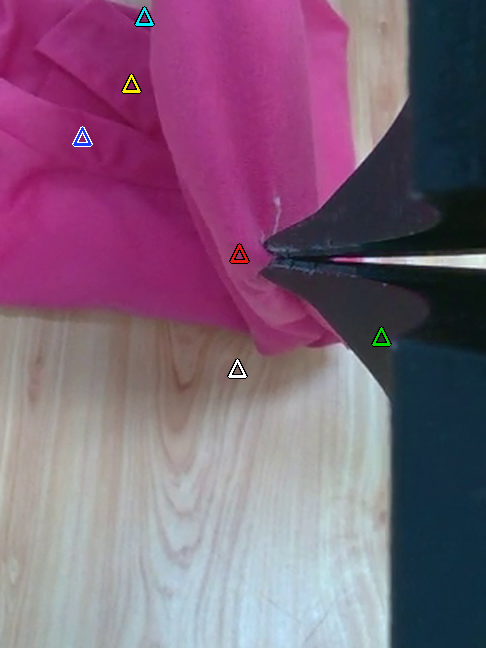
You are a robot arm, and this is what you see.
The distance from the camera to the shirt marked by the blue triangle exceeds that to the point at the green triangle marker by 21.0cm.
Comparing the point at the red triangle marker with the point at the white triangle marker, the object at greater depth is the point at the white triangle marker.
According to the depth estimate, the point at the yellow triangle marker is 31.0cm from the camera.
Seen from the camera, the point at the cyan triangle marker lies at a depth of 32.9cm.
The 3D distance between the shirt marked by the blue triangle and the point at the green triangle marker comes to 24.9cm.
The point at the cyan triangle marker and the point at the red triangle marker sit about 24.0cm from each other.
